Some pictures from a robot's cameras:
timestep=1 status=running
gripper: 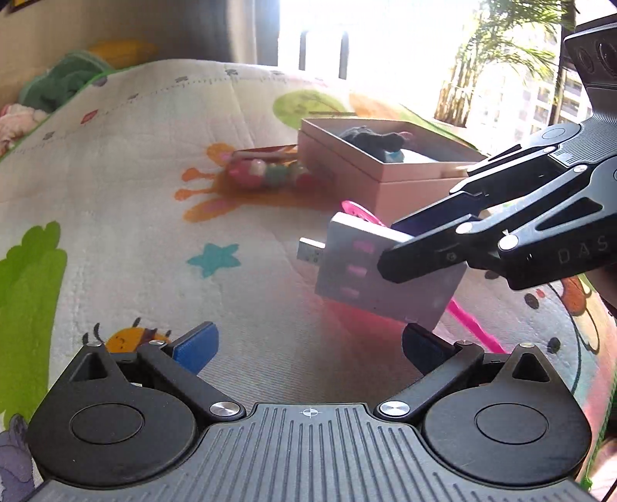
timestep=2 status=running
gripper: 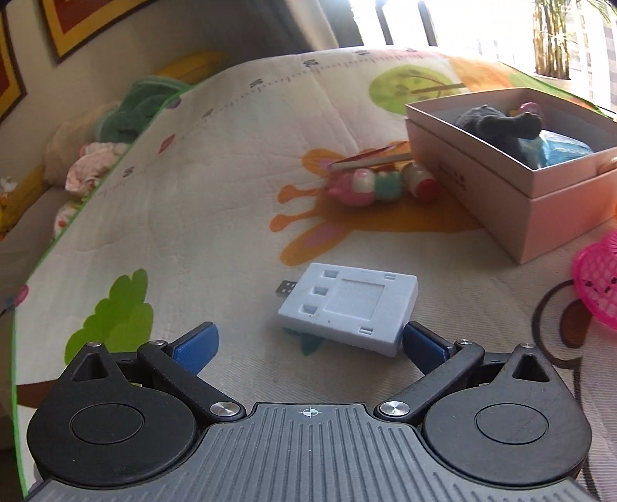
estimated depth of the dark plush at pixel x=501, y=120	167 millimeters
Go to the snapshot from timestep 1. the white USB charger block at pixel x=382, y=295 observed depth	148 millimeters
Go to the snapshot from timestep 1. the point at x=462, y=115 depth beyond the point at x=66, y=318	1313 millimeters
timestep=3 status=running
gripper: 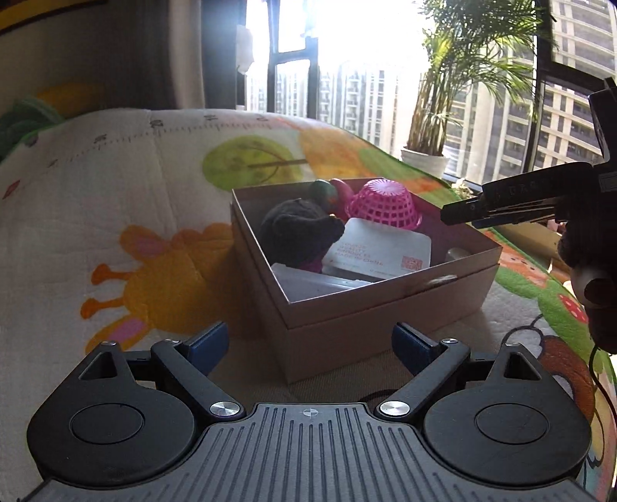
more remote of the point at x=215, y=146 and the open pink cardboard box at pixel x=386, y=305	The point at x=215, y=146
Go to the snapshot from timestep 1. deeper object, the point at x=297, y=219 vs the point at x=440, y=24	The point at x=440, y=24
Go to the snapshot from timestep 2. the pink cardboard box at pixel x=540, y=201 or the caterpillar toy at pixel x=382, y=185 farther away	The caterpillar toy
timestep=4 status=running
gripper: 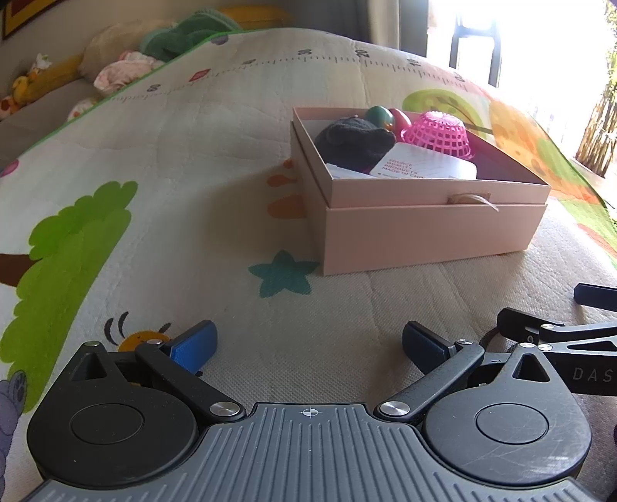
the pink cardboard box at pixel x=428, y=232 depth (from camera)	178 millimeters
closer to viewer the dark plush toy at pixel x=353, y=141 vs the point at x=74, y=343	The point at x=74, y=343
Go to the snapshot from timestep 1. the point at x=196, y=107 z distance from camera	411 millimeters
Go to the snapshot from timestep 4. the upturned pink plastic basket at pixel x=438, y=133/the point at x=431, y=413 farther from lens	The upturned pink plastic basket at pixel x=438, y=133
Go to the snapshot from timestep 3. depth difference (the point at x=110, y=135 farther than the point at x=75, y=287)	122 millimeters
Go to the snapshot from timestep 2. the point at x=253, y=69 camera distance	493 millimeters
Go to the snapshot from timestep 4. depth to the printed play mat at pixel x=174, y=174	304 millimeters
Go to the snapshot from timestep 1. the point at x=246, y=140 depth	420 millimeters
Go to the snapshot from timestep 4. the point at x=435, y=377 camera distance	73 millimeters
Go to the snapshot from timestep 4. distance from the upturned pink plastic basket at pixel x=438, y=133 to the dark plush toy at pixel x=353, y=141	99 millimeters
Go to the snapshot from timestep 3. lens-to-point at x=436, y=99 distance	1396 millimeters
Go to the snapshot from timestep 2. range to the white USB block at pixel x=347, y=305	164 millimeters
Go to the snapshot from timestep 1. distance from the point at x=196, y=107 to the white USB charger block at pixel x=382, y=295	438 millimeters
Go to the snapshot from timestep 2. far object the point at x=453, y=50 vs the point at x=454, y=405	The point at x=453, y=50
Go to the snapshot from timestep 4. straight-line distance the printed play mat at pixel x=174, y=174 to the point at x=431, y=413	337 millimeters
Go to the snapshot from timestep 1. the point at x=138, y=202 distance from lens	301 millimeters
